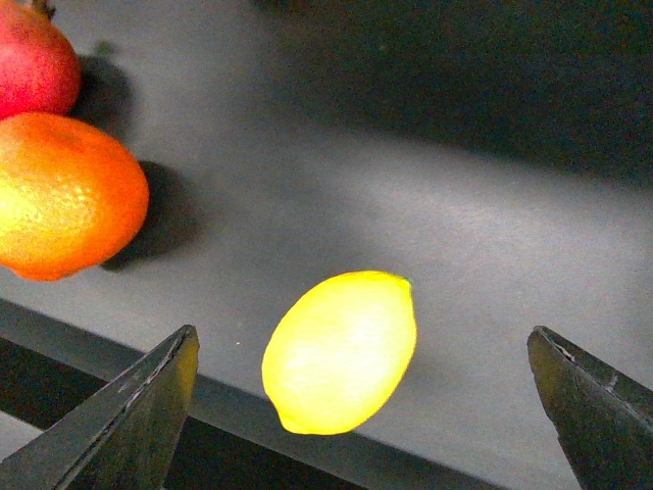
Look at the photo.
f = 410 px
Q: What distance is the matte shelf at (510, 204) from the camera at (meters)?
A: 0.225
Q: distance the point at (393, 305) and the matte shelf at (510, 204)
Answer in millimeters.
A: 97
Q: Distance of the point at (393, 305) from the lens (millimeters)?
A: 186
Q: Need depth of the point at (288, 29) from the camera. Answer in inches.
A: 10.3
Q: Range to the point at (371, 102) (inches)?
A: 9.7
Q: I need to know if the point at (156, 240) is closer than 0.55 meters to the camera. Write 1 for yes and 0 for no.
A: 1
